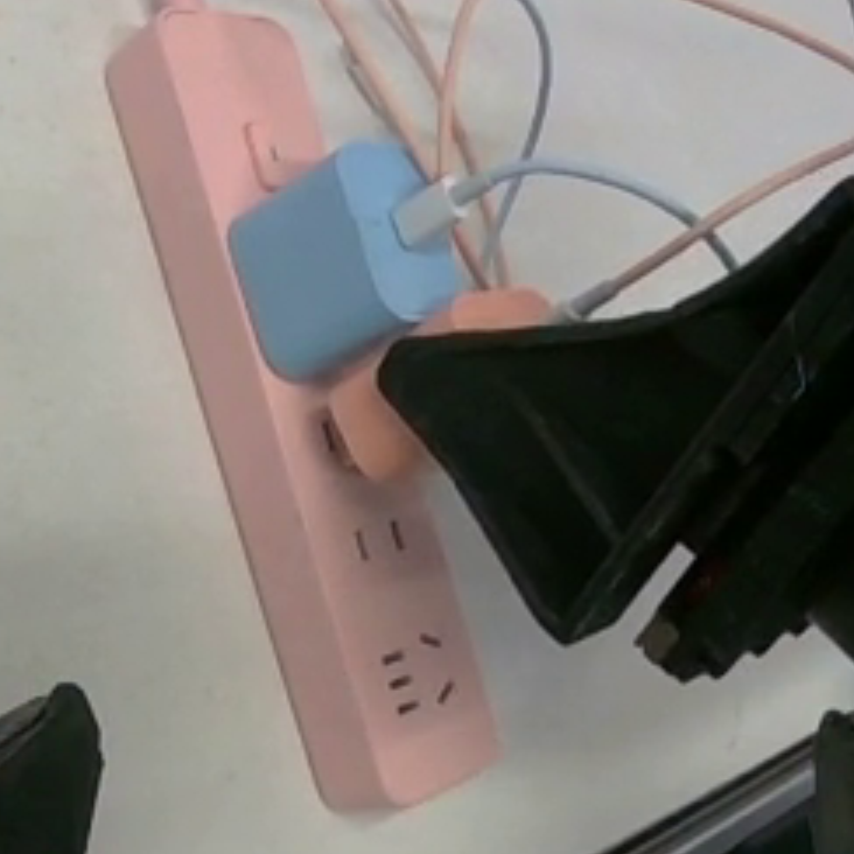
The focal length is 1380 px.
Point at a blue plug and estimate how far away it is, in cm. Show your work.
Position in the image: (337, 285)
Opposite edges: (295, 183), (385, 337)
Apparent size = √((385 − 295)² + (337 − 183)²) = 178 px
True size ≈ 4.0 cm
Distance from the camera = focal length × true size / apparent size = 1380 × 4.0 / 178 = 31.0 cm
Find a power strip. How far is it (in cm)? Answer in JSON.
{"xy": [211, 92], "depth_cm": 32.8}
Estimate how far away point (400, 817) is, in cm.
36.8
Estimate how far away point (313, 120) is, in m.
0.35
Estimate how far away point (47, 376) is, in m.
0.31
